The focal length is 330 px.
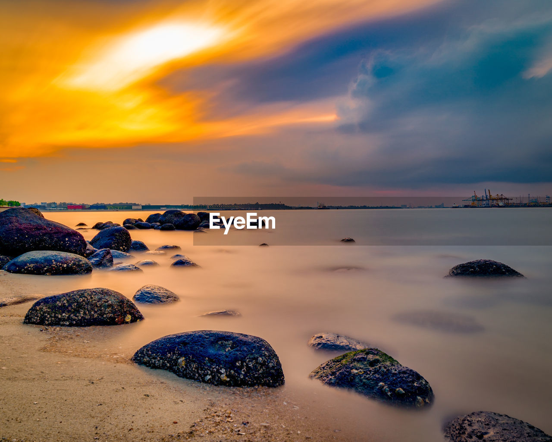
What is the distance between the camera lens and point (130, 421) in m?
2.53

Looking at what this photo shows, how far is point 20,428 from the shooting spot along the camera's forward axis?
2279mm

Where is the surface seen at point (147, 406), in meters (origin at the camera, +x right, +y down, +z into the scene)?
(-1.09, 1.57, 2.79)

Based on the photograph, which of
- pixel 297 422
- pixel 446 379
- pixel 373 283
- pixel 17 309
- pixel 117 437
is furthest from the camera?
pixel 373 283

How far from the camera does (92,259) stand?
9766 millimetres

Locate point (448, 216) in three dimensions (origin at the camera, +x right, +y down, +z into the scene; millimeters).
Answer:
(35113, -921, 67062)

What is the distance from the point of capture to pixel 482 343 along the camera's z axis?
5.49 meters

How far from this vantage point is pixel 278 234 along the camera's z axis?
3052cm

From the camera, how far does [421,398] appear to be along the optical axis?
3439 mm

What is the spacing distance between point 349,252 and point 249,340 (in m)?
14.7

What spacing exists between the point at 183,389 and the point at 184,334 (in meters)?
0.78

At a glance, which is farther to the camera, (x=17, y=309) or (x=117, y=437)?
(x=17, y=309)

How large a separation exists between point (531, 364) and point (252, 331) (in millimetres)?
4216

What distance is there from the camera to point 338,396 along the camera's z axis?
136 inches

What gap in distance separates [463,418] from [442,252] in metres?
16.2

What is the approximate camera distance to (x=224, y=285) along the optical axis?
9.41 m

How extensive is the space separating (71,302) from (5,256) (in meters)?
6.63

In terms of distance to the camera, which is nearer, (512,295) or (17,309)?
(17,309)

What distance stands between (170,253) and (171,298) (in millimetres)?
7779

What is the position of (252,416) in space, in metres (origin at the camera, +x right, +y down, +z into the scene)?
(-0.20, 1.68, 2.84)

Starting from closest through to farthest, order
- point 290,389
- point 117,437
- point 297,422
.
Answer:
1. point 117,437
2. point 297,422
3. point 290,389

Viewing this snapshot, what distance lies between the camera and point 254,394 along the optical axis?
3.26 metres
